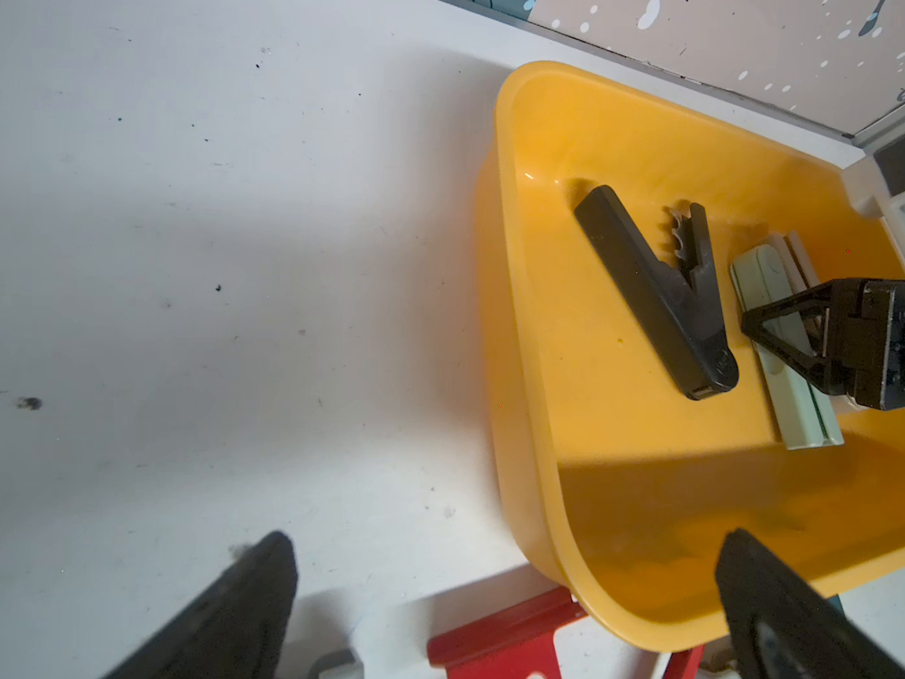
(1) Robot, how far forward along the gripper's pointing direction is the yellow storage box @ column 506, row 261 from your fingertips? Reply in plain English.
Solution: Along the tool axis, the yellow storage box @ column 506, row 261 sits beyond the tool tip by 10 cm.
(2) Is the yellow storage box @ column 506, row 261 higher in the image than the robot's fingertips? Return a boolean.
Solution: True.
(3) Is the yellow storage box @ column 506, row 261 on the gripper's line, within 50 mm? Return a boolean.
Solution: true
